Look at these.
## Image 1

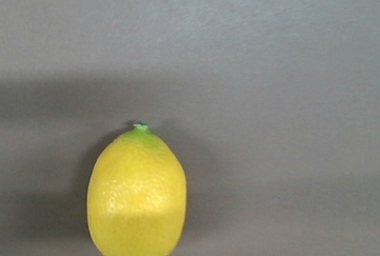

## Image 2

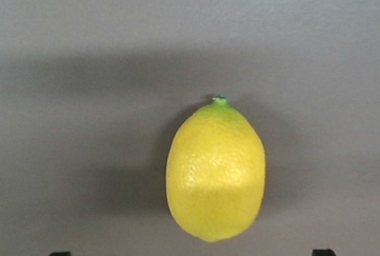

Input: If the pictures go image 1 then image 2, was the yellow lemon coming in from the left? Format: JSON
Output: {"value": "yes"}
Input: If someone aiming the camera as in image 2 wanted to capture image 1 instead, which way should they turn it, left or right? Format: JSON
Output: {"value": "right"}
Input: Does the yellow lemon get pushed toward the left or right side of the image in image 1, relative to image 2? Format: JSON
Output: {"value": "left"}
